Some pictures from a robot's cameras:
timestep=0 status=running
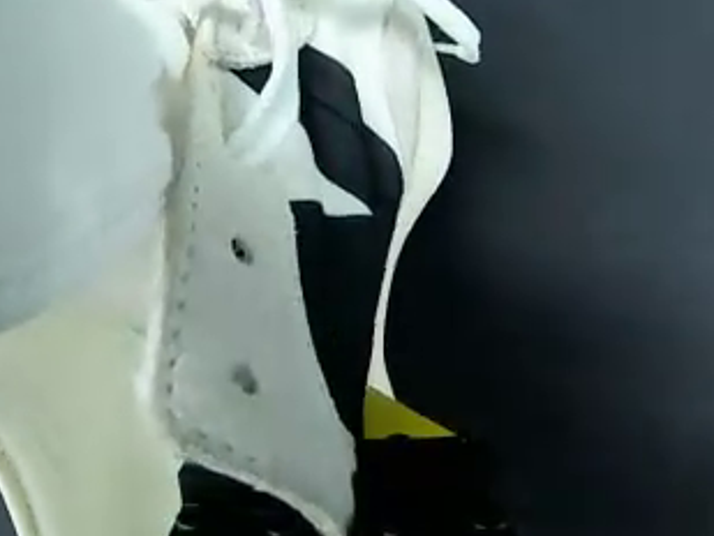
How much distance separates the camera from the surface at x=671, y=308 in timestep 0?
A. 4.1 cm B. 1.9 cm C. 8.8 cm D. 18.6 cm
D.

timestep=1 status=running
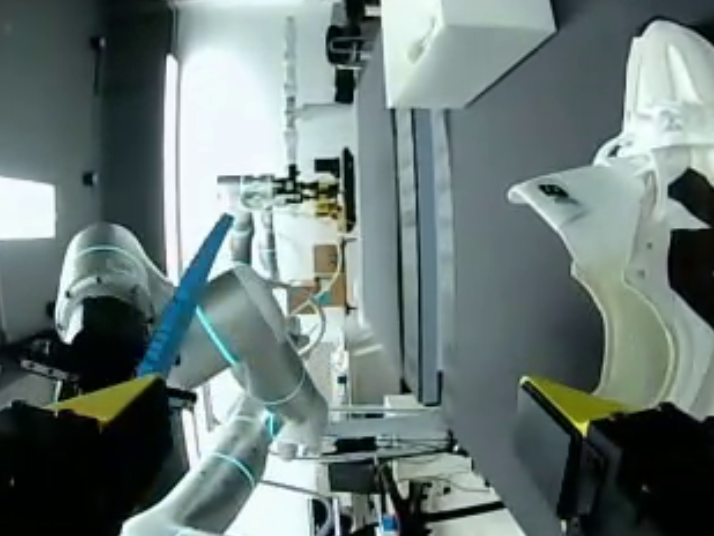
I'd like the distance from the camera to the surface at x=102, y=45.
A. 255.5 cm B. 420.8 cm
B.

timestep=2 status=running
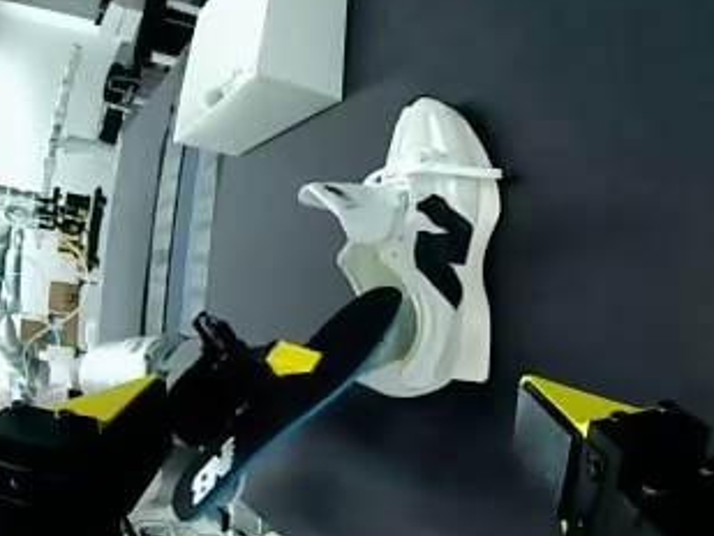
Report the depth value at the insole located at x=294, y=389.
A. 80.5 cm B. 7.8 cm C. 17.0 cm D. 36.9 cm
D.

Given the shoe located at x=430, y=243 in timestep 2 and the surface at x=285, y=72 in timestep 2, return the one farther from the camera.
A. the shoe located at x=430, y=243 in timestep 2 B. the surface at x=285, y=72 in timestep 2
B.

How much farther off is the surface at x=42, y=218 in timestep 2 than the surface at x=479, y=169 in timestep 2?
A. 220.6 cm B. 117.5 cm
B.

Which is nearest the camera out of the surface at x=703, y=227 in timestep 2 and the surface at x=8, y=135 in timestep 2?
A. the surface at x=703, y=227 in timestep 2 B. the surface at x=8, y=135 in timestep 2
A.

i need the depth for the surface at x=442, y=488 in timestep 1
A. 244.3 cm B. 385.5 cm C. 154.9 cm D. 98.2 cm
B.

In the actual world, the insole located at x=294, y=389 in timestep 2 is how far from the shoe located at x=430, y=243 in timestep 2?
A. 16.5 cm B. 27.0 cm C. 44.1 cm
A.

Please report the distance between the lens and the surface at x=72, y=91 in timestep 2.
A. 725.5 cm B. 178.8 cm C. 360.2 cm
C.

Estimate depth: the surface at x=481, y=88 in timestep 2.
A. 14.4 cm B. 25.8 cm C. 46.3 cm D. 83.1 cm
C.

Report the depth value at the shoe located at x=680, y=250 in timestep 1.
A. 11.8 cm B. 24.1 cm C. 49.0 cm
B.

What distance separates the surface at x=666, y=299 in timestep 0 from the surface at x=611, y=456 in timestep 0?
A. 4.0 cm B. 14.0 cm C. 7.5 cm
C.

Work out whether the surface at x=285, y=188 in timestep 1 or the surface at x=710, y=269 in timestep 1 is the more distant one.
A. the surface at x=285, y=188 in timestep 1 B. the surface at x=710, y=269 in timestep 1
A.

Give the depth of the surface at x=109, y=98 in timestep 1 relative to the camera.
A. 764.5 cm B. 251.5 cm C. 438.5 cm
C.

